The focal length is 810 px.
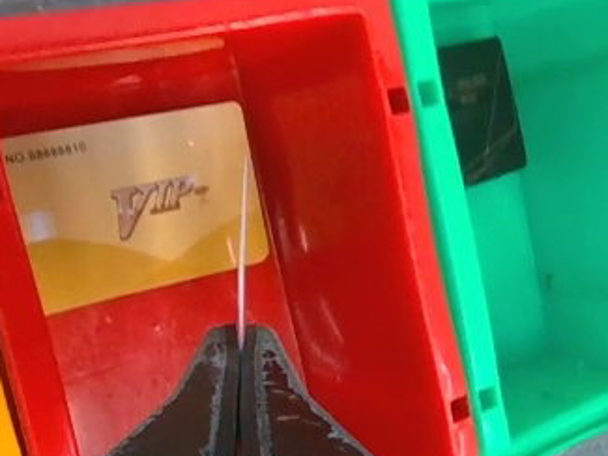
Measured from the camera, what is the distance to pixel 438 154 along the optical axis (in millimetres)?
226

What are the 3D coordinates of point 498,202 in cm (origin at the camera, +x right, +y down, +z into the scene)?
(7.9, -1.0, 34.0)

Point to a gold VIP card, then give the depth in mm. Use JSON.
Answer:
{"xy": [130, 202], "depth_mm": 252}

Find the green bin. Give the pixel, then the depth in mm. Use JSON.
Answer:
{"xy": [571, 264], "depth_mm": 335}

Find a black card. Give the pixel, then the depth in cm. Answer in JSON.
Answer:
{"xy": [477, 109], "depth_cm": 31.9}

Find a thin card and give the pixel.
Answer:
[244,234]

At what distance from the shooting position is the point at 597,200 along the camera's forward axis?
12.46 inches

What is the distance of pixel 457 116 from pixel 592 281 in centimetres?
8.6

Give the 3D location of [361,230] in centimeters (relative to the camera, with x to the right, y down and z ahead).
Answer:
(1.7, 0.1, 24.1)

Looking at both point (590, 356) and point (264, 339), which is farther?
point (590, 356)

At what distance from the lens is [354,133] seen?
23.3cm

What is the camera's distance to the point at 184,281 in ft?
0.875

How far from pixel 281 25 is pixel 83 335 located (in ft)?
0.376

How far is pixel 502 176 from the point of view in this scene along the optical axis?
0.340 meters

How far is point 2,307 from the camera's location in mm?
168

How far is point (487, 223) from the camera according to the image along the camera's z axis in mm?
337

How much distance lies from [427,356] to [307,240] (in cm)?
6.1

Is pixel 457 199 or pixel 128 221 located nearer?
pixel 457 199

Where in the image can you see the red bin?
[167,4]

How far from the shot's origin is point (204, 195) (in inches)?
10.45

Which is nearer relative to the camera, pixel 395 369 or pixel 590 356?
pixel 395 369

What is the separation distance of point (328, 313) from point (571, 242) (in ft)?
0.391
